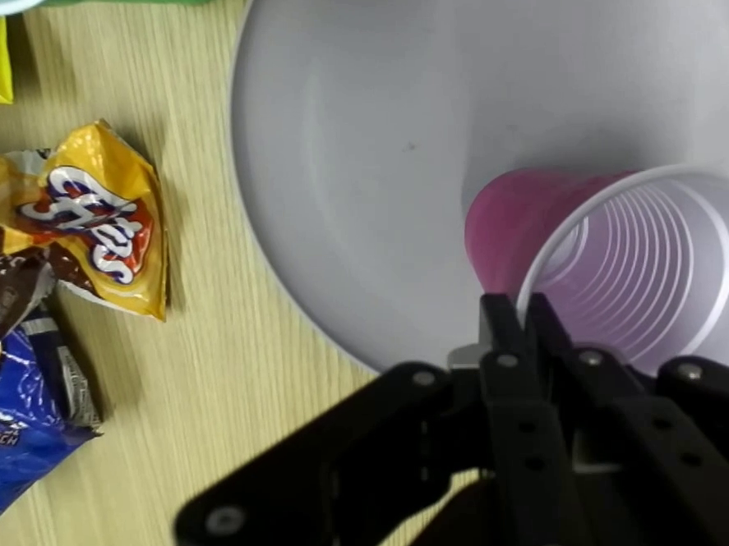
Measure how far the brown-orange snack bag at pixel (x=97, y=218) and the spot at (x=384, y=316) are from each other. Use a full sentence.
The brown-orange snack bag at pixel (x=97, y=218) and the spot at (x=384, y=316) are 15.4 cm apart.
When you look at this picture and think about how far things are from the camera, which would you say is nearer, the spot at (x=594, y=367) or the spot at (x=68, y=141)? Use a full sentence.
Out of the spot at (x=594, y=367) and the spot at (x=68, y=141), closest to the camera is the spot at (x=594, y=367).
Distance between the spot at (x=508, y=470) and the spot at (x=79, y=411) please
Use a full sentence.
The segment joining the spot at (x=508, y=470) and the spot at (x=79, y=411) has a length of 33.8 cm.
